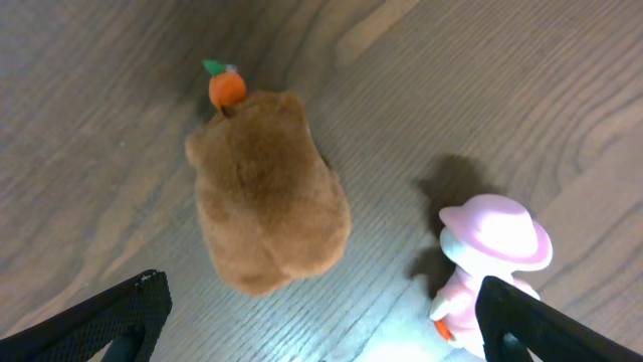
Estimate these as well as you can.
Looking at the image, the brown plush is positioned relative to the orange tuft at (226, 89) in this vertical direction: down.
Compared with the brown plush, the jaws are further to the right in the image.
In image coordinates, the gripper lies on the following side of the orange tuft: right.
